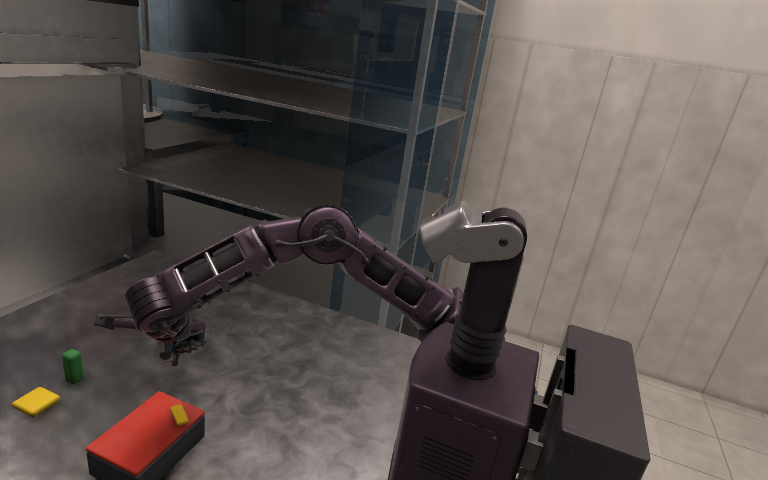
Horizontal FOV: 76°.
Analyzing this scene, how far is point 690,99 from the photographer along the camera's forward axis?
238.1cm

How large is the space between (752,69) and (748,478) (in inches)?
74.57

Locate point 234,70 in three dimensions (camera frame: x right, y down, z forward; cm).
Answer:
(-87.8, -99.6, 286.6)

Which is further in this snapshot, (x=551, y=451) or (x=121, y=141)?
(x=121, y=141)

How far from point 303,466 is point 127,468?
0.955 feet

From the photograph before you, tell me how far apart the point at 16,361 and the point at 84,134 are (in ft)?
4.996

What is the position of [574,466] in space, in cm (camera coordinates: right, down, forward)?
(20.0, 23.7, 51.1)

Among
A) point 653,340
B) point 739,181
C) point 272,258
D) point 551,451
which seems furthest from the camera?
point 653,340

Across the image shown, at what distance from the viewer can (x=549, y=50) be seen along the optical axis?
2.536m

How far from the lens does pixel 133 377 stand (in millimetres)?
1044

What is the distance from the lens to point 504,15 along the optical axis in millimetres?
2574

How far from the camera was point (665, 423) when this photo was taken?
99.43 inches

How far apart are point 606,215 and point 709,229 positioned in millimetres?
495

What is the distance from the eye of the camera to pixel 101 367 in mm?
1059

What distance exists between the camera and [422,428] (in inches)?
23.92

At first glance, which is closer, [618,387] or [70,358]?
[618,387]

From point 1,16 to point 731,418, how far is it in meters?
3.871

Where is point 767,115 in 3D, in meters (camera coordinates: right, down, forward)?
(1.802, -0.585, 2.291)

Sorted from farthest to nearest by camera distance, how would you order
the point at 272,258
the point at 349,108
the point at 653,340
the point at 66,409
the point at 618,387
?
1. the point at 653,340
2. the point at 349,108
3. the point at 66,409
4. the point at 272,258
5. the point at 618,387

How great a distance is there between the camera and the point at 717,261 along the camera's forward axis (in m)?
2.565

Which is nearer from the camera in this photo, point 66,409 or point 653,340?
point 66,409

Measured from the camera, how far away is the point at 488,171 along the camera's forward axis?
2.851 meters

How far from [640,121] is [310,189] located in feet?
5.672
